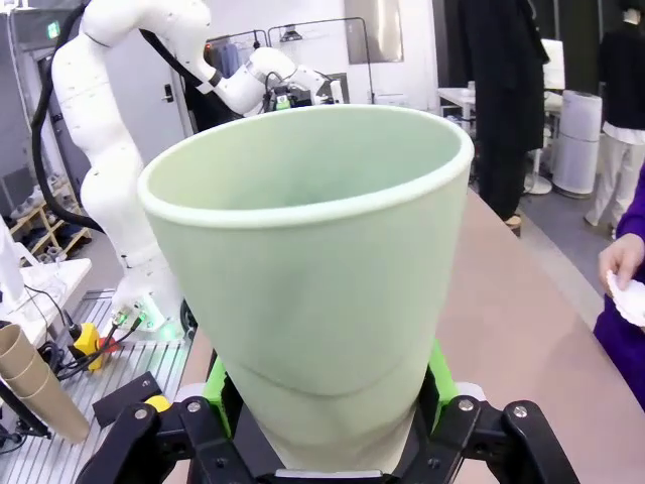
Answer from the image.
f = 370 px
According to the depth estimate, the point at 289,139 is 0.114 m from the camera.
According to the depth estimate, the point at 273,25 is 3.281 m from the camera.
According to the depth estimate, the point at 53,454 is 0.484 m from the camera.
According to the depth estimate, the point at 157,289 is 0.733 m from the camera.
